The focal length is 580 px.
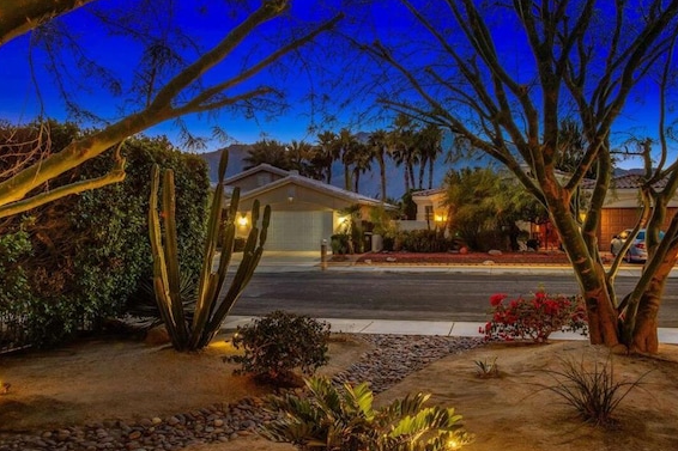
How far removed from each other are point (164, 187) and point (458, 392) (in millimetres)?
4959

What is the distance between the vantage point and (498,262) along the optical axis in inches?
1003

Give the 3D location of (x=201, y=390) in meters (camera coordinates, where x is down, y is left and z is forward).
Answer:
(1.92, 1.59, 6.80)

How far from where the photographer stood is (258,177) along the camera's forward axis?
139 feet

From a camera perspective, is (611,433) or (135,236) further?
(135,236)

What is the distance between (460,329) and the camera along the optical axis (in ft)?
36.3

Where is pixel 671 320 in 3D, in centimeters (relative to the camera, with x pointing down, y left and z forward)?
(196, -689, 1193)

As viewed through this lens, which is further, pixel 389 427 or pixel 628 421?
pixel 628 421

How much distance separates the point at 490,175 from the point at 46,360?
79.9 feet

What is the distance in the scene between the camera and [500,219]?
29.4 metres

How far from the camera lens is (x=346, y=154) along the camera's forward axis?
200 ft

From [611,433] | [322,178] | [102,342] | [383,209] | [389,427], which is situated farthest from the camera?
[322,178]

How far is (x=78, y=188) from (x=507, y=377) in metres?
5.21

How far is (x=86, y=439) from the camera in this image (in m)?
5.42

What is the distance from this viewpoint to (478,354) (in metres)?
8.71

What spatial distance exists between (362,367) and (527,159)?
3.65 meters

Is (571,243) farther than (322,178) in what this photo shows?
No

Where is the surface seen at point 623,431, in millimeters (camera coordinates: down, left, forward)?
(1761, -2432, 4913)

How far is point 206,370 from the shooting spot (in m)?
7.42

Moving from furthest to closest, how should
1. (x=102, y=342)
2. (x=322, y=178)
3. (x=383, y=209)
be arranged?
1. (x=322, y=178)
2. (x=383, y=209)
3. (x=102, y=342)

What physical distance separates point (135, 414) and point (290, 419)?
9.02 ft

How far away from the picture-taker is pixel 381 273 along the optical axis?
2274cm

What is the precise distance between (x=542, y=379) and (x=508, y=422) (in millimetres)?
1528
